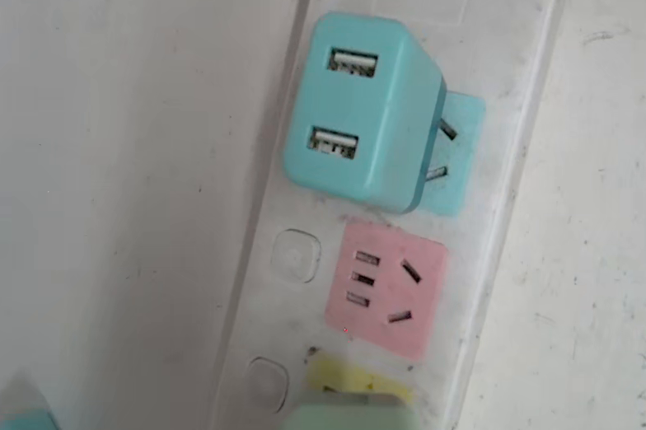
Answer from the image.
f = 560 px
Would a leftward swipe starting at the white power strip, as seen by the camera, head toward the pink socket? Yes.
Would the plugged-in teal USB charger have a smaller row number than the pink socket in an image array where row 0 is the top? Yes.
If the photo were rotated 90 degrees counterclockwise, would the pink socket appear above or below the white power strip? Below.
